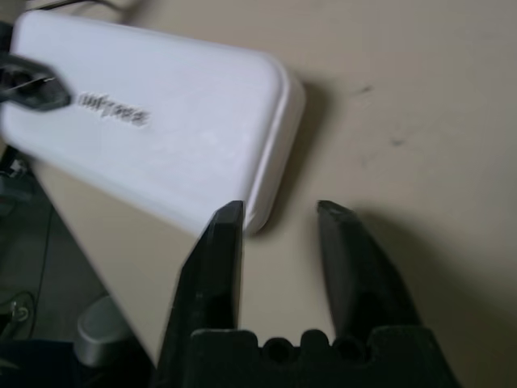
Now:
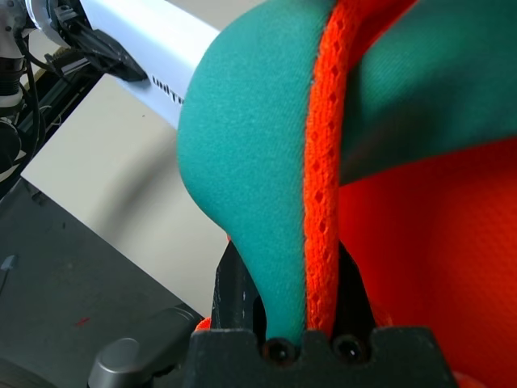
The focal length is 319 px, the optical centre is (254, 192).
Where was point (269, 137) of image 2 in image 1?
moved
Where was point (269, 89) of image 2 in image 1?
moved
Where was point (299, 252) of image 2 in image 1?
moved
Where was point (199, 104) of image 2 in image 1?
moved
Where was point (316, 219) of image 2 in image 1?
moved
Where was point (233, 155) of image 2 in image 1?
moved
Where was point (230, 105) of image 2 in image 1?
moved
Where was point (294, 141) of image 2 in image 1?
moved
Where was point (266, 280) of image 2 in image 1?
moved
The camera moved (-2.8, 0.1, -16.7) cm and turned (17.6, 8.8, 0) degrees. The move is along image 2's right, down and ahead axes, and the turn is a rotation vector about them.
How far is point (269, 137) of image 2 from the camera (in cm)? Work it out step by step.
Match in image 1: it moved, so can't triangulate
Depth ~ 6.7 cm
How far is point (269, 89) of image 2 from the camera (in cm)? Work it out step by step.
Match in image 1: it moved, so can't triangulate
Depth ~ 6.7 cm
